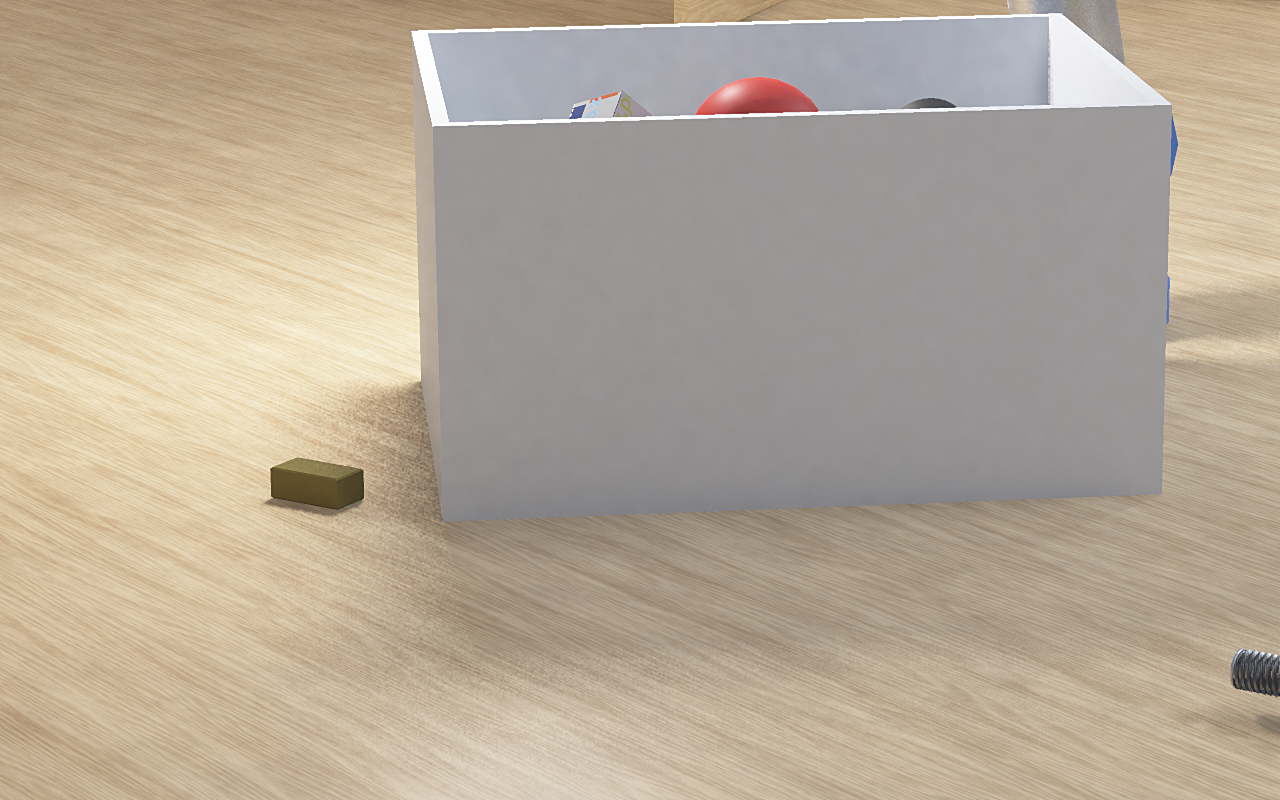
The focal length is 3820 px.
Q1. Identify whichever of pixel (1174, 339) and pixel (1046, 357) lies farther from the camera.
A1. pixel (1174, 339)

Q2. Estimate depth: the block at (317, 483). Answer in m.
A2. 2.1 metres

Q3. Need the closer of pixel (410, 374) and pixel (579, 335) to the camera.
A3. pixel (579, 335)

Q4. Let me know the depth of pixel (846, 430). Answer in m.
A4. 2.1 metres

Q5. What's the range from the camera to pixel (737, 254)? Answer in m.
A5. 2.1 metres

